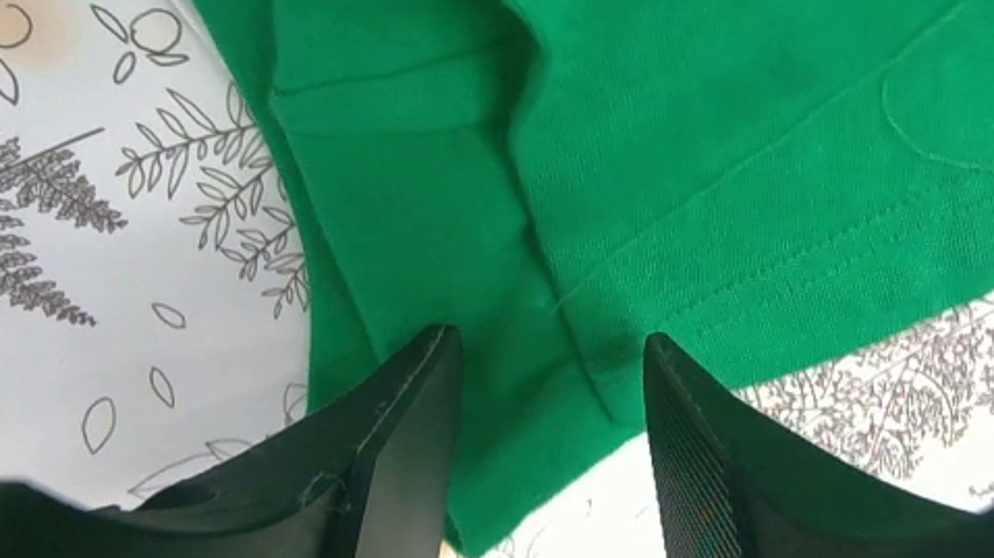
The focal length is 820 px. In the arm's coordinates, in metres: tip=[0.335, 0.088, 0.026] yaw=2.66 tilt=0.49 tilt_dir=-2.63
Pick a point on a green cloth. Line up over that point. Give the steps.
Green cloth: at (741, 48)
Going straight down, the gripper lands at: (534, 325)
Offset right in the picture ≈ 0.038 m
Offset up in the picture ≈ 0.049 m
Picture right, in the arm's axes = (cos(yaw), sin(yaw)) = (cos(2.66), sin(2.66)) = (-0.886, 0.463)
Picture up, in the arm's axes = (-sin(yaw), cos(yaw)) = (-0.463, -0.886)
Move = offset right · picture right + offset up · picture up = 0.038 · (-0.886, 0.463) + 0.049 · (-0.463, -0.886) = (-0.056, -0.026) m
Goal = tip + move = (0.335, 0.088) + (-0.056, -0.026) = (0.279, 0.062) m
Length of the move = √((-0.056)² + (-0.026)²) = 0.062 m
Lined up already (within 0.02 m)? 0.062 ≥ 0.02, so no
